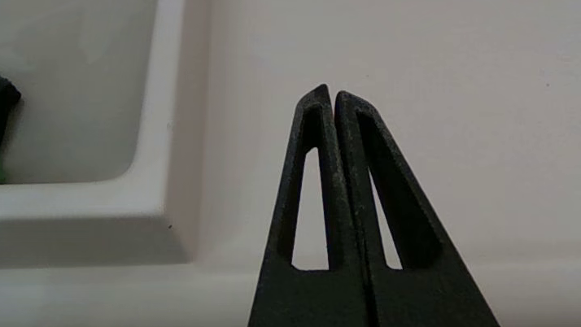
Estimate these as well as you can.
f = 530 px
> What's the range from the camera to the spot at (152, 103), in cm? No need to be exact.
It's 24 cm away.
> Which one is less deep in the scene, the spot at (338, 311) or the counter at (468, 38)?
Going with the spot at (338, 311).
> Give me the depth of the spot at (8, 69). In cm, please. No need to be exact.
36 cm, roughly.
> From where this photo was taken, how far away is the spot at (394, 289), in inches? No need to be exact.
The camera is 3 in from the spot at (394, 289).
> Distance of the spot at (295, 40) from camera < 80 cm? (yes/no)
Yes
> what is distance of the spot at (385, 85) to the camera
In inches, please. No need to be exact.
Close to 12 in.
